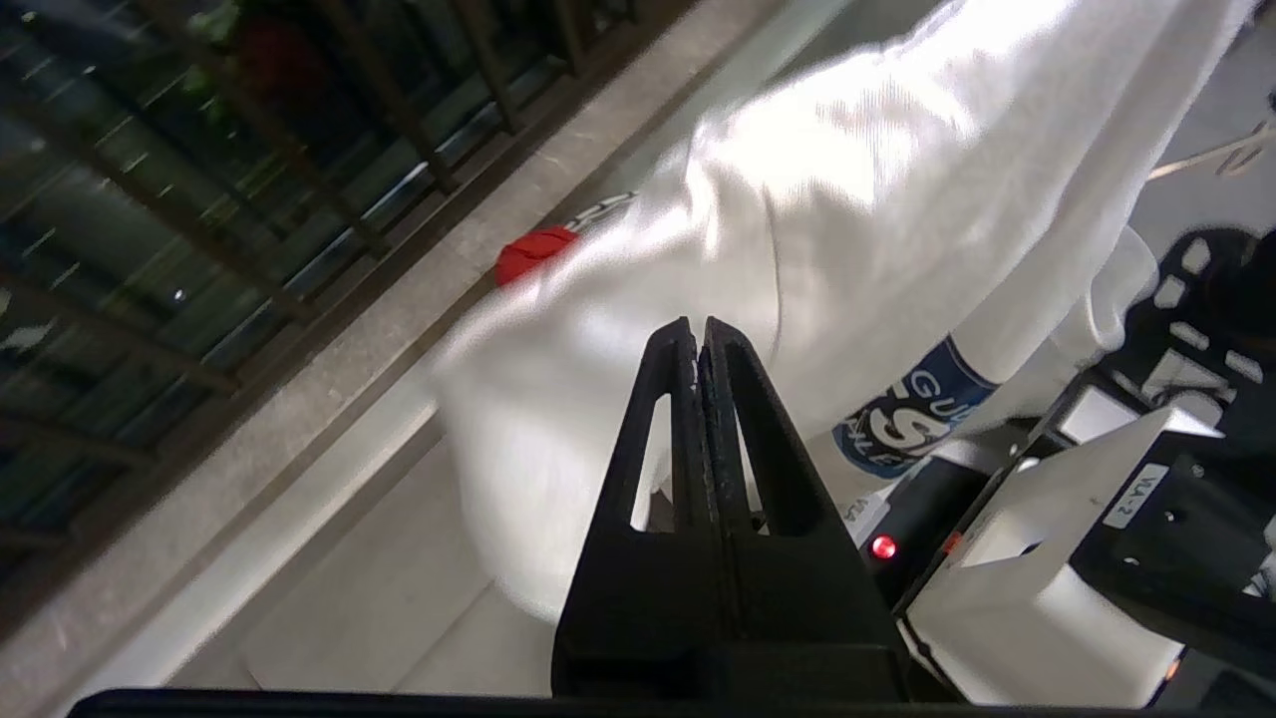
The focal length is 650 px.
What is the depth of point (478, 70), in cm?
85.5
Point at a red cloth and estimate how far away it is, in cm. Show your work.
Pixel: (542, 242)
Edges: (495, 271), (566, 230)
Size in the image = sqrt((566 - 495)**2 + (271 - 230)**2) = 82 px
True size ~ 10.7 cm
Distance from the camera = focal length * true size / size in the image = 650 * 10.7 / 82 = 84.8 cm
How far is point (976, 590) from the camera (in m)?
0.42
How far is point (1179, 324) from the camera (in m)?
0.59
